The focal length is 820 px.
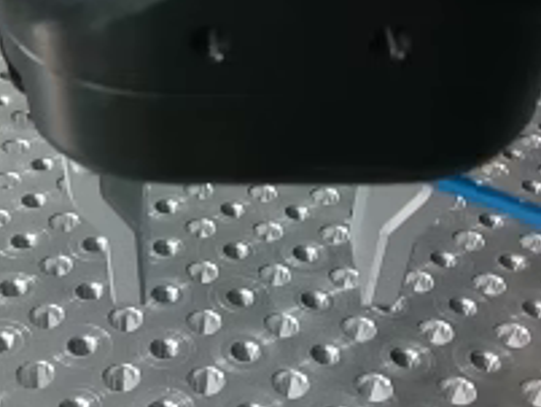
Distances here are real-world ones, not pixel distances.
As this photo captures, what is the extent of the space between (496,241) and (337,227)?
48 millimetres

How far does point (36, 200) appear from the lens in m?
0.244

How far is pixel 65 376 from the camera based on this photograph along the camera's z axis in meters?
0.187

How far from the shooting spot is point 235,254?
236mm

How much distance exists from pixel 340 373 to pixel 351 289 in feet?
0.106

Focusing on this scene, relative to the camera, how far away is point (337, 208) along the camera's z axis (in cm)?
25.7

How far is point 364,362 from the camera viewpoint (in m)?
0.204

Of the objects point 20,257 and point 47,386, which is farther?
point 20,257

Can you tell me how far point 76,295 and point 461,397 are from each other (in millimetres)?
100

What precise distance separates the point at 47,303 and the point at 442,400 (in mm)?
101

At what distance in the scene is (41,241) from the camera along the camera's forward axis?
227 millimetres

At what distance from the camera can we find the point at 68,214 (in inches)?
9.38

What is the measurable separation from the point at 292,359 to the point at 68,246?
72mm

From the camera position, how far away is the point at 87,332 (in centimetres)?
19.9

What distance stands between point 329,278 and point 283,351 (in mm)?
33

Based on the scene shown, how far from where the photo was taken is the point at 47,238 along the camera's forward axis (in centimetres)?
22.7

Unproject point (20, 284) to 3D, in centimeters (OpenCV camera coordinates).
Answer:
(-6.6, 2.1, 21.2)

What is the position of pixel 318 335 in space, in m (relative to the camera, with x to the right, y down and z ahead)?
(0.012, 0.034, 0.209)

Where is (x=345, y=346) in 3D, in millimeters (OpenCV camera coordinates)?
(19, 36, 208)

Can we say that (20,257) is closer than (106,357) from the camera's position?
No
